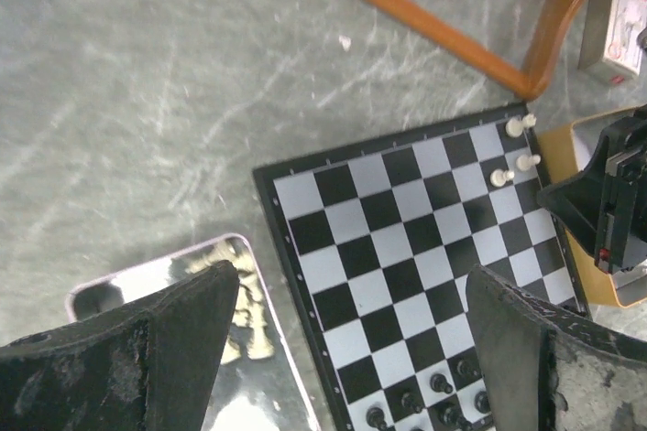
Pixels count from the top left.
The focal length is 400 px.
* **the board at (390,214) left/right from fingers (centimetres; count right as positive):** +2.6
* **gripper approach offset of the white pawn at (500,176) (centimetres):** 19.4
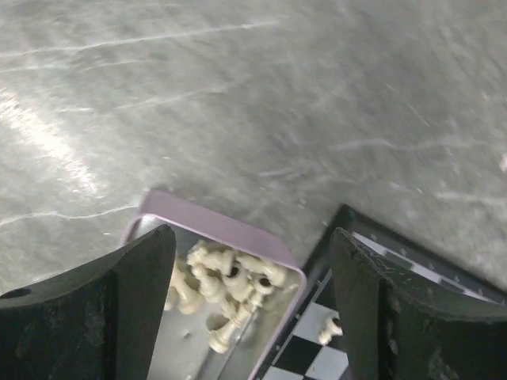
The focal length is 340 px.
* **the cream-white pawn at (211,286) left/right from fingers (centimetres; positive means right):** -3.3
* **gripper approach offset of the cream-white pawn at (211,286) (centimetres):** 2.0
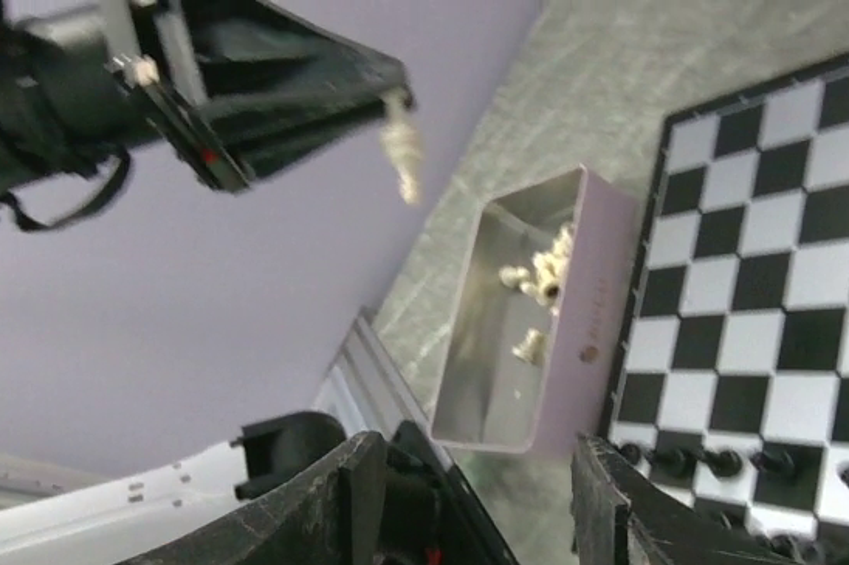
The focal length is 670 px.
* **the metal tray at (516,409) left/right from fingers (centimetres; use signs: + is right):** +1.5
* **gripper approach offset of the metal tray (centimetres):** 20.8
